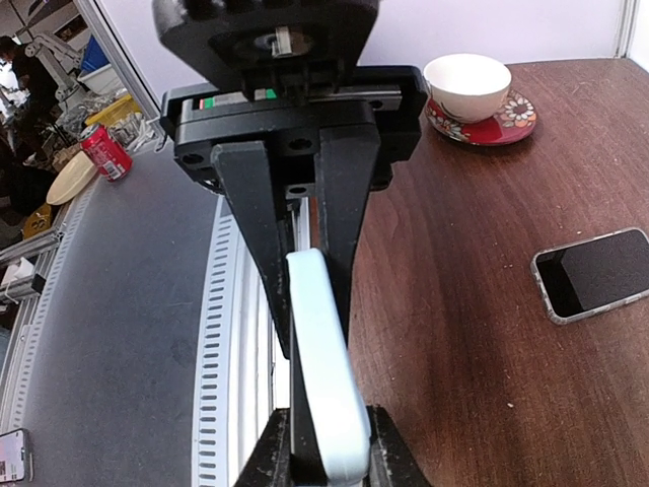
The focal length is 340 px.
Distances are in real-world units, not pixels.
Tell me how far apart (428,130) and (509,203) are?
0.161 metres

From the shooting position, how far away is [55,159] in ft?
7.676

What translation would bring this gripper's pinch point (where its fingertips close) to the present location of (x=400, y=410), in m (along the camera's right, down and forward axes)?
(0.056, 0.083, 0.162)

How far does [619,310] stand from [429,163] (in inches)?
10.82

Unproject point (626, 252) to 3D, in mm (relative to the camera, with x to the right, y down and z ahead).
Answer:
(300, 11, 258)

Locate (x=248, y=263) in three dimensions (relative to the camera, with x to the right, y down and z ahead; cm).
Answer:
(-9.0, 2.5, 37.9)

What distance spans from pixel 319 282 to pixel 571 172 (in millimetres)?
396

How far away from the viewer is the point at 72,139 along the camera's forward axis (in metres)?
2.609

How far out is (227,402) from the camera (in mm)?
289

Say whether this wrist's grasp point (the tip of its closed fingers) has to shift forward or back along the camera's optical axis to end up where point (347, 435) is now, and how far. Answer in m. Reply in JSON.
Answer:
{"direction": "back", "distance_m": 0.024}

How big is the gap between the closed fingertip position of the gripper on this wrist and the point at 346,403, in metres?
0.027

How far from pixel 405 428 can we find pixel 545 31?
0.721m

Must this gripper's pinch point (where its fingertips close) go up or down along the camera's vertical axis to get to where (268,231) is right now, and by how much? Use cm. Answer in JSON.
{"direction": "up", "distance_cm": 5.8}

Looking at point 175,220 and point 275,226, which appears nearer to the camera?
point 275,226

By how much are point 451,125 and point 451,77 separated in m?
0.072

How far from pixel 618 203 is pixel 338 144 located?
0.385m

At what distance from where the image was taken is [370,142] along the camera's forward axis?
109 millimetres

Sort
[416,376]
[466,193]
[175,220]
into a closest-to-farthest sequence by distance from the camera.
[416,376] → [466,193] → [175,220]

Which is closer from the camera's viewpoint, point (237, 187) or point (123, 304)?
point (237, 187)

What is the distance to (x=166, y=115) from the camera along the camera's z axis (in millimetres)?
111

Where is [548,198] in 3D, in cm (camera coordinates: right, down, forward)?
(24.6, -4.8, 33.3)

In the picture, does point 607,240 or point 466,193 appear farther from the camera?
point 466,193

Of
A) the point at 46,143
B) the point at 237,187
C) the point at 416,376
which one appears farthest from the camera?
the point at 46,143

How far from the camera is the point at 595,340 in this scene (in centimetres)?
23.5

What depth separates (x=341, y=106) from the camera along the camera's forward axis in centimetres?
11.1

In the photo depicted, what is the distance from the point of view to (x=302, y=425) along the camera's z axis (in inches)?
3.03

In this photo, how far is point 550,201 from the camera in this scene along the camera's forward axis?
329 mm
